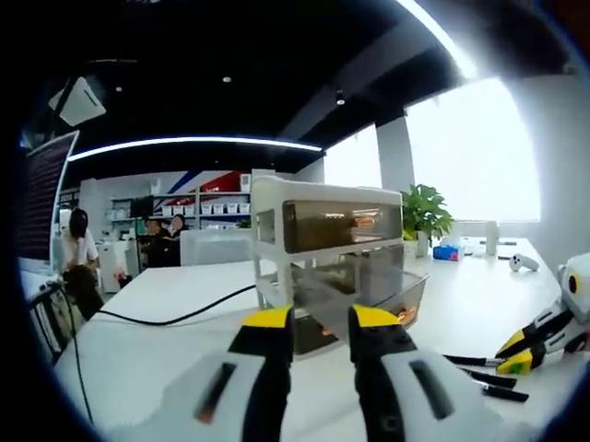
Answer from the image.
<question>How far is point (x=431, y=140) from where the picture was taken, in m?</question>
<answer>Around 2.014 m.</answer>
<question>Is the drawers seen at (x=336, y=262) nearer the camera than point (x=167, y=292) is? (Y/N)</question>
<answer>Y</answer>
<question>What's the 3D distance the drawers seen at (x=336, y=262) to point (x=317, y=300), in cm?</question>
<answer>approx 6.6 cm</answer>
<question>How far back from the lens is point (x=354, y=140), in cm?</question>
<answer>Around 339.8 cm.</answer>
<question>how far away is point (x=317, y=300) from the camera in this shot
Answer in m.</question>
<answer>0.195 m or so.</answer>
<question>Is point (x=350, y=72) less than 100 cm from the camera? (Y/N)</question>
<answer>N</answer>
